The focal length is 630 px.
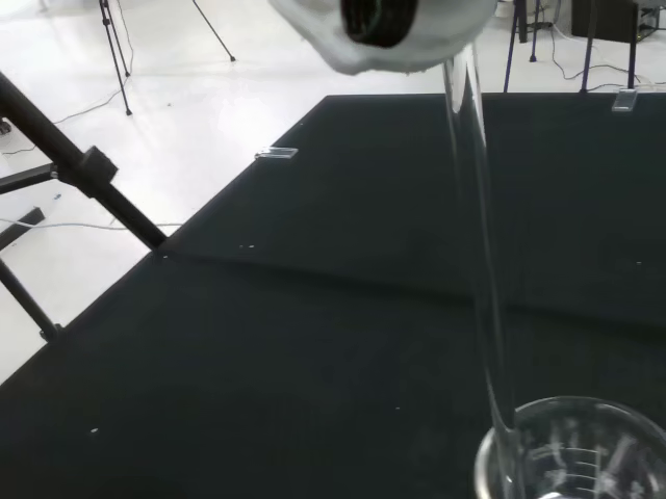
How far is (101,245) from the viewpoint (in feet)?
6.765

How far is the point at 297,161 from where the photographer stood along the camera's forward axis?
26.06 inches

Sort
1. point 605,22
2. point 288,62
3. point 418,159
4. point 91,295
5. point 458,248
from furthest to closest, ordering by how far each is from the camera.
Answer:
point 288,62, point 605,22, point 91,295, point 418,159, point 458,248

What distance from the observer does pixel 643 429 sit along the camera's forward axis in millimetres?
231

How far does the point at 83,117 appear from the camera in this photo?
9.927 feet

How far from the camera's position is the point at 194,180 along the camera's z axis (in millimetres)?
2299

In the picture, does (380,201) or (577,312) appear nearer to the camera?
(577,312)

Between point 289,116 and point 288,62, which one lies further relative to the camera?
point 288,62

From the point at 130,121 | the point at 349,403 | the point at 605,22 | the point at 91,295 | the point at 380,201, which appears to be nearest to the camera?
the point at 349,403

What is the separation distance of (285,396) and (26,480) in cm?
16.2

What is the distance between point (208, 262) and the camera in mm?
539

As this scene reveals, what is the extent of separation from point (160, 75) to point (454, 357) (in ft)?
10.622

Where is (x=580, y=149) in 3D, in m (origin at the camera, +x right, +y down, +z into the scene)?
(0.217, -0.090, 0.570)

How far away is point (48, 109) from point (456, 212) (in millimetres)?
3161

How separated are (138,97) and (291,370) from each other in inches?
116.82

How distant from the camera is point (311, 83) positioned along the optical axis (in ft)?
9.309

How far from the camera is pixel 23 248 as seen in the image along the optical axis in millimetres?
2161

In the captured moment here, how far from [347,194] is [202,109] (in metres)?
2.396

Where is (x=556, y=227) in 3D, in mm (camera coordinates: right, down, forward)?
(167, -18, 484)

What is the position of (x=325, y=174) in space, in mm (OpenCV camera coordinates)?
(-11, -76, 627)

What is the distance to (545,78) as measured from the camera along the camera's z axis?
244.1 cm

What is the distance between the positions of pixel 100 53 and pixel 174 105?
1.246 m

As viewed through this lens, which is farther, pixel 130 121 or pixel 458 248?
pixel 130 121
